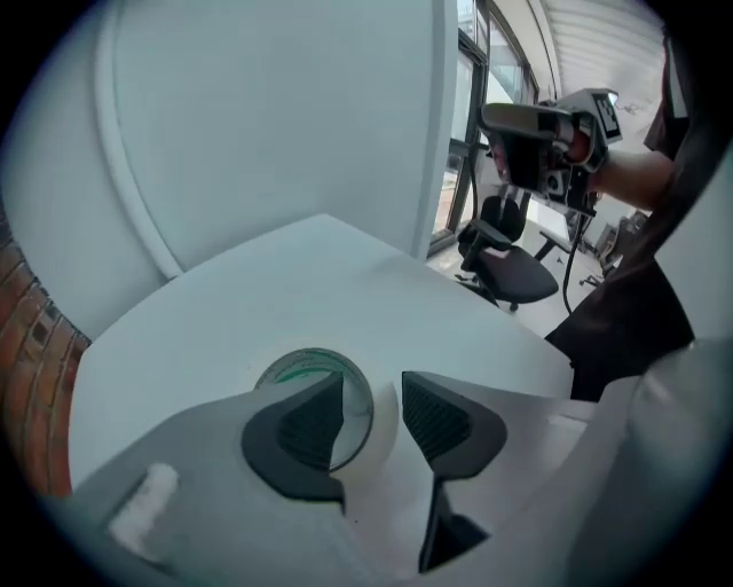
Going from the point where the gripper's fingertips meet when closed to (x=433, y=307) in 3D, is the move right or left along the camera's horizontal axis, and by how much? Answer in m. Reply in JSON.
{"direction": "right", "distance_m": 0.077}

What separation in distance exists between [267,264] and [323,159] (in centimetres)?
30.9

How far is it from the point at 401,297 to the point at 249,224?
39.2cm

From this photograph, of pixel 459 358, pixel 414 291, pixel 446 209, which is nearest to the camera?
pixel 459 358

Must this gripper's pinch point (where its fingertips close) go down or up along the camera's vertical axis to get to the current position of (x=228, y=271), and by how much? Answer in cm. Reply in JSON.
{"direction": "up", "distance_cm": 8.4}

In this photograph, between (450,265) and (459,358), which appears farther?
(450,265)

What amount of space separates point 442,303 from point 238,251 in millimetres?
387

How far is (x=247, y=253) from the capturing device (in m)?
0.30

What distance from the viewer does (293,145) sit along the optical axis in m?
0.31

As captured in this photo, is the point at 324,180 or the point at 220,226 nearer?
the point at 220,226

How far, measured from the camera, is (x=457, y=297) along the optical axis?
8.99 inches

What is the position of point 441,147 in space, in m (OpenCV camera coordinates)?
(0.289, -0.558, 0.545)

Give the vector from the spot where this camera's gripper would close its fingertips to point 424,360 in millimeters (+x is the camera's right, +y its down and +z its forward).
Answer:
(52, 24, 63)

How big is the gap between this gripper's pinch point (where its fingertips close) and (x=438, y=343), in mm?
105

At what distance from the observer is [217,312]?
0.670ft

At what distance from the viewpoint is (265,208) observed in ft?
1.18

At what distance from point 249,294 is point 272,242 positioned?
0.466ft

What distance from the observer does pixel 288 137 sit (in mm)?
294

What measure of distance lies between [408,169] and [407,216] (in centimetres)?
19.5

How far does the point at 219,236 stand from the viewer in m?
0.32

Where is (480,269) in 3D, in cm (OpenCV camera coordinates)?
(54.6, -8.9, 76.1)

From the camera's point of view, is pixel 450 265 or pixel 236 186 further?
pixel 450 265

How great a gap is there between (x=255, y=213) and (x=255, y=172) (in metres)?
0.10

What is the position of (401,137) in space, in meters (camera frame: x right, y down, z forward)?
(0.107, -0.495, 0.456)

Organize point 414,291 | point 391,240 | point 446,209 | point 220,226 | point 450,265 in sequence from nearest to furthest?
1. point 414,291
2. point 220,226
3. point 391,240
4. point 450,265
5. point 446,209

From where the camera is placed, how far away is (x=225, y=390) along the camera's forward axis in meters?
0.14

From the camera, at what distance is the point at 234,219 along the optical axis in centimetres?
32.7
